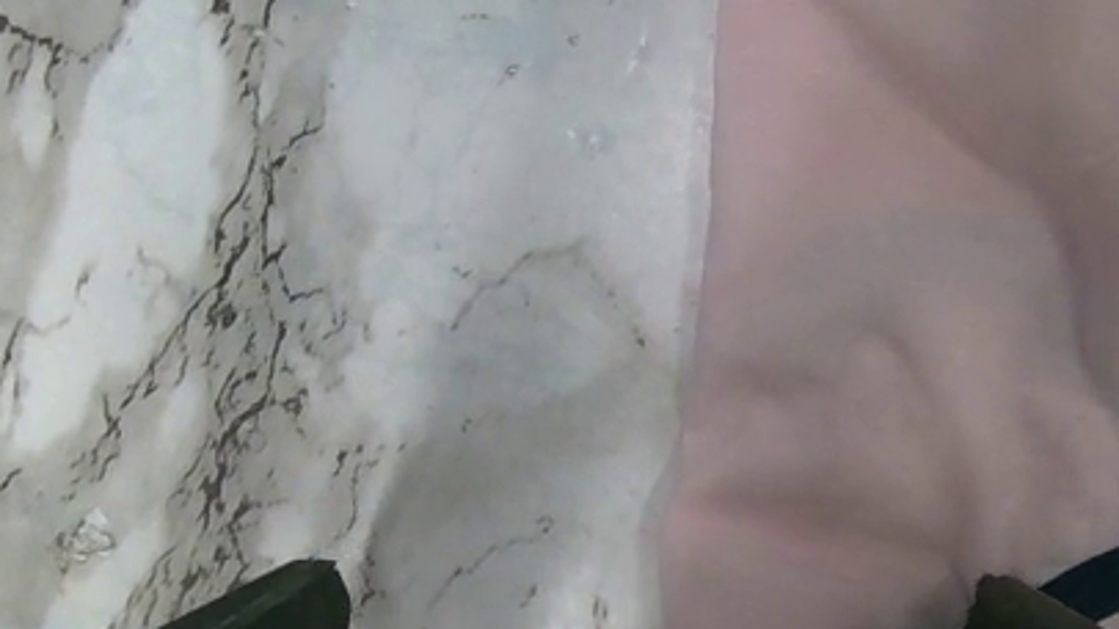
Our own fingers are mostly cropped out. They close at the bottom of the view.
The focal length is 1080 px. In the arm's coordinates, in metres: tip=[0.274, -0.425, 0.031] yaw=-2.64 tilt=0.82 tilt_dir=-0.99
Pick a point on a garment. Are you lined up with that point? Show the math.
Garment: at (1098, 81)
Spot straight below the gripper: (650, 597)
Offset right in the image ≈ 0.058 m
Offset up in the image ≈ 0.066 m
Image right, in the arm's axes = (cos(yaw), sin(yaw)) = (cos(-2.64), sin(-2.64)) = (-0.877, -0.481)
Image up, in the arm's axes = (-sin(yaw), cos(yaw)) = (0.481, -0.877)
Move = offset right * image right + offset up * image up = 0.058 * (-0.877, -0.481) + 0.066 * (0.481, -0.877) = (-0.019, -0.086) m
Target = tip + move = (0.274, -0.425) + (-0.019, -0.086) = (0.255, -0.511) m
Length of the move = sqrt((-0.019)^2 + (-0.086)^2) = 0.088 m
Lined up (within 0.02 m)? 0.088 >= 0.02, so no
